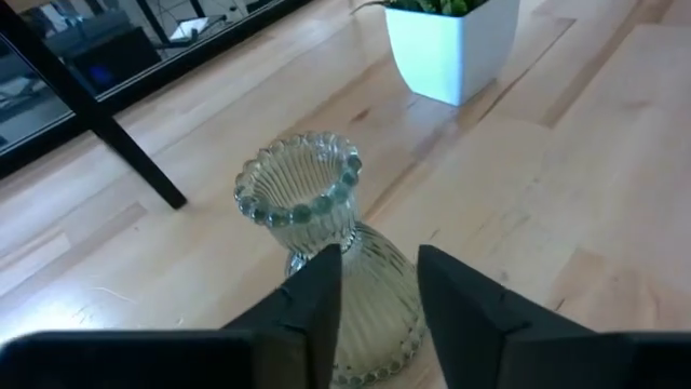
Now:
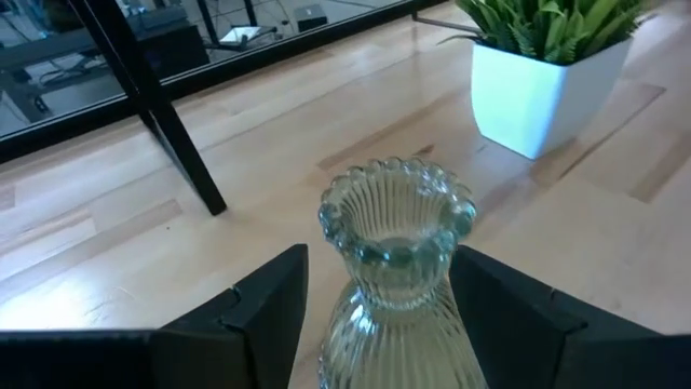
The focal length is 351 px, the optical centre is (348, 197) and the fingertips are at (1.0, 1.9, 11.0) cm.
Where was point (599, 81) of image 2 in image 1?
[498, 25]
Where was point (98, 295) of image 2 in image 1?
[81, 299]
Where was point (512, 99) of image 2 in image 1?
[428, 55]
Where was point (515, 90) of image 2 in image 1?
[428, 45]
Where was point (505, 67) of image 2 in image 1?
[415, 25]
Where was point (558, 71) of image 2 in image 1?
[456, 23]
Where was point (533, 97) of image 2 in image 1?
[443, 50]
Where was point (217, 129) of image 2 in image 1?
[170, 129]
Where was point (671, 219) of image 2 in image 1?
[571, 139]
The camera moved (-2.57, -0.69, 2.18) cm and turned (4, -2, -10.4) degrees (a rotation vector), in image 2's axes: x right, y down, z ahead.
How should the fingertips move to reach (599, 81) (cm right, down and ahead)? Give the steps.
Same point in image 1: (498, 25)
Lens distortion: small
Without the rotation = (498, 25) rotated by (-4, 2, 10.4) degrees = (534, 82)
Parallax in x = 534 - 599 = -65 px
Pixels from centre = 534 - 348 = 186 px
Depth = (focal length * move right - pixels from centre * move ahead) / parallax = (351 * (-2.57) - 186 * 2.18) / (-65) = (-902.07 - 405.48) / (-65) = -1307.55 / (-65) = 20.1 cm
Right of the camera ~ 14.6 cm
Down from the camera ~ -6.8 cm
From the fingertips = (right, down, depth) - fingertips = (14.6, -6.8, 20.1) - (1.0, 1.9, 11.0) = (13.6, -8.7, 9.1) cm
If I closed now, would that point be between the fingertips? no
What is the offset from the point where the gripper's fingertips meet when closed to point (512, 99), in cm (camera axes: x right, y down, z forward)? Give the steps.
Same point in image 1: (428, 55)
Lens distortion: small
Without the rotation = (428, 55) rotated by (-4, 2, 10.4) degrees = (461, 99)
Parallax in x = 461 - 512 = -51 px
Pixels from centre = 461 - 348 = 113 px
Depth = (focal length * move right - pixels from centre * move ahead) / parallax = (351 * (-2.57) - 113 * 2.18) / (-51) = (-902.07 - 246.34) / (-51) = -1148.41 / (-51) = 22.5 cm
Right of the camera = (x - centre x) * depth / focal length = (512 - 348) * 22.5 / 351 = 10.5 cm
Down from the camera = (y - centre y) * depth / focal length = (99 - 197) * 22.5 / 351 = -6.3 cm
From the fingertips = (right, down, depth) - fingertips = (10.5, -6.3, 22.5) - (1.0, 1.9, 11.0) = (9.5, -8.2, 11.5) cm
If I closed now, would that point be between the fingertips? no
